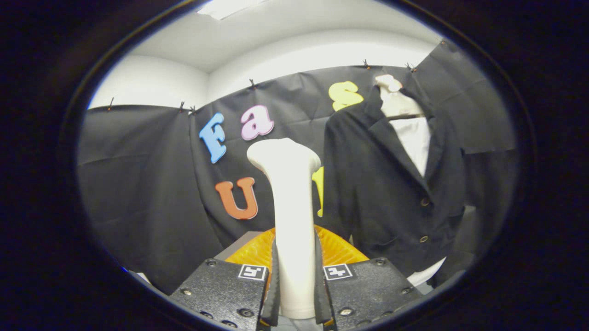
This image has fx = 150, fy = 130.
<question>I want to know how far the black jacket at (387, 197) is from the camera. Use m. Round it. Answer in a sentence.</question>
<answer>In this image, the depth of the black jacket at (387, 197) is roughly 0.27 meters.</answer>
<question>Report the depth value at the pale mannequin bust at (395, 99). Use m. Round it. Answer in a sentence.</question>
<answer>The pale mannequin bust at (395, 99) lies at roughly 0.30 meters from the camera.</answer>
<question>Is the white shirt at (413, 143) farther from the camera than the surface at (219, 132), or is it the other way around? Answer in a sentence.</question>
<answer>Comparing how far the white shirt at (413, 143) and the surface at (219, 132) are from the camera, the farther is the surface at (219, 132).</answer>
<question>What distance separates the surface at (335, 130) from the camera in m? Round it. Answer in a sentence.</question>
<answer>The distance between the lens and the surface at (335, 130) is 0.34 meters.</answer>
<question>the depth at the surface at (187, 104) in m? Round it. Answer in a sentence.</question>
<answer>The distance between the camera and the surface at (187, 104) comes out to 0.97 meters.</answer>
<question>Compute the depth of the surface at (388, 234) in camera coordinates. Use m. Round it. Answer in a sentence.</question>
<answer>The distance between the lens and the surface at (388, 234) is 0.26 meters.</answer>
